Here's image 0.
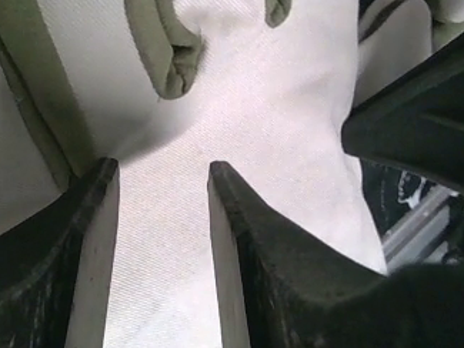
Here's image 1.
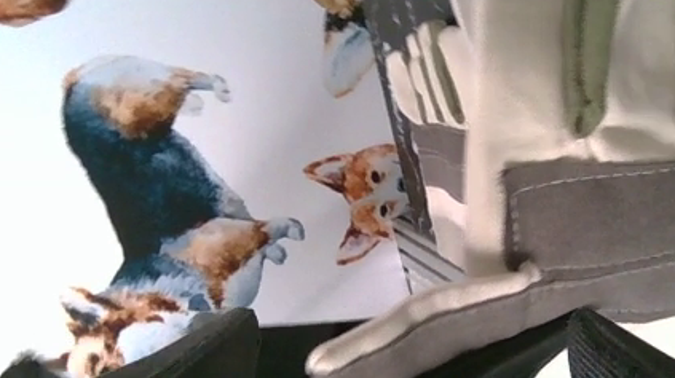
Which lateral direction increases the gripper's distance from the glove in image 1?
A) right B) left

B) left

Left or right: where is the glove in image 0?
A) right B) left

B) left

